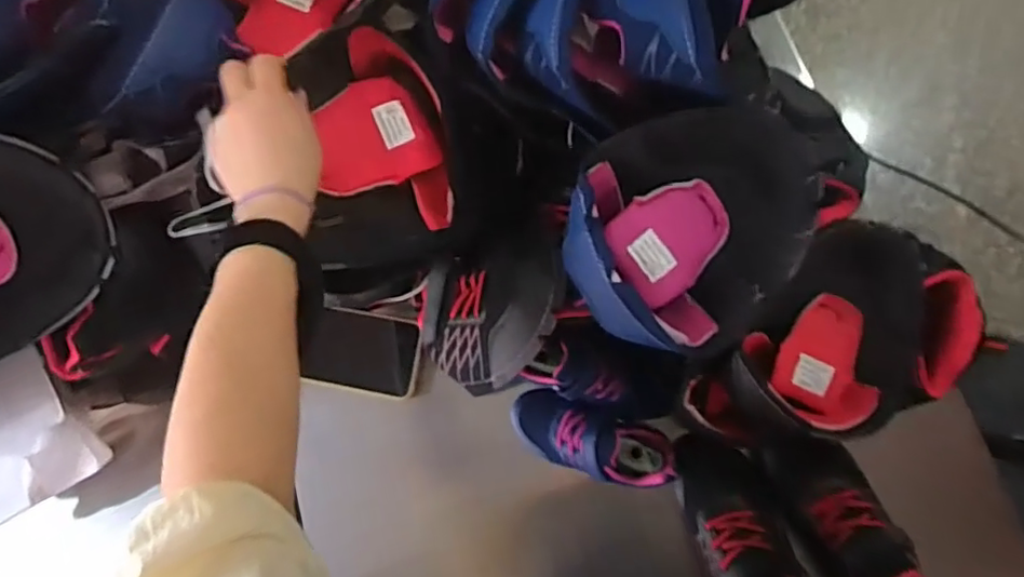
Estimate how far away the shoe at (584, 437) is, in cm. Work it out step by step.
Edges: (511, 412), (675, 473)
Physical size across the line of sight ≈ 15.4 cm
Size in the image = √((675 - 511)² + (473 - 412)²) = 175 px
Focal length ≈ 650 px
Distance from the camera = focal length · physical size / size in the image = 650 · 15.4 / 175 = 57.2 cm
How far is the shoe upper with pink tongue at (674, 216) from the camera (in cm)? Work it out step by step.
Edges: (565, 230), (813, 230)
Physical size across the line of sight ≈ 18.4 cm
Size in the image = 813 - 565 = 248 px
Distance from the camera = focal length · physical size / size in the image = 650 · 18.4 / 248 = 48.2 cm
